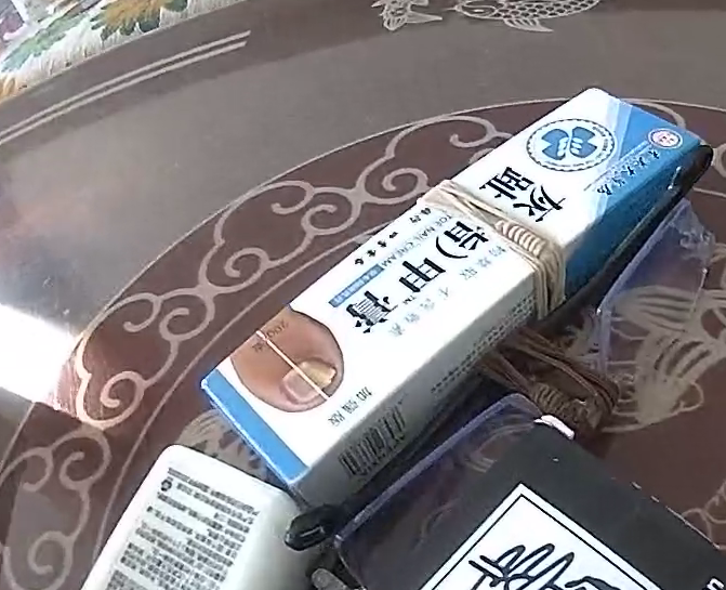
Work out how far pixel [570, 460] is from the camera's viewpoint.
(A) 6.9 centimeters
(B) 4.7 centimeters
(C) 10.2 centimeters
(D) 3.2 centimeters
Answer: (C)
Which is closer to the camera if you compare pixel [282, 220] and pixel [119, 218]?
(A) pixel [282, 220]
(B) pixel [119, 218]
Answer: (A)
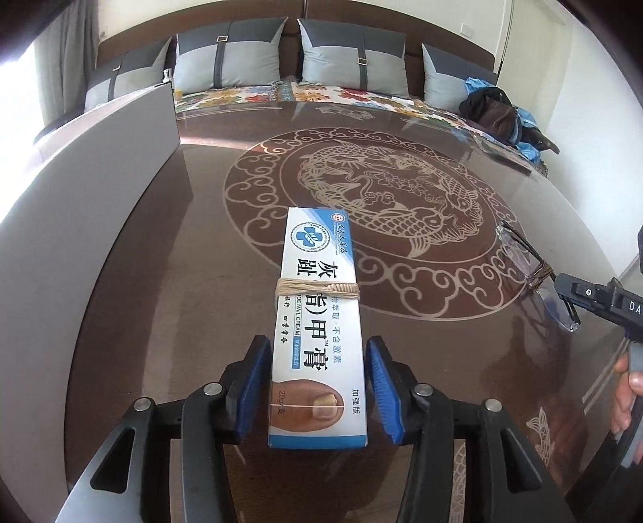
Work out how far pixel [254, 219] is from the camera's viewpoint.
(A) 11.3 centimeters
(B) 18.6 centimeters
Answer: (B)
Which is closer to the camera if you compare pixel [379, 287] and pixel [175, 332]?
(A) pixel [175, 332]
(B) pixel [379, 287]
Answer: (A)
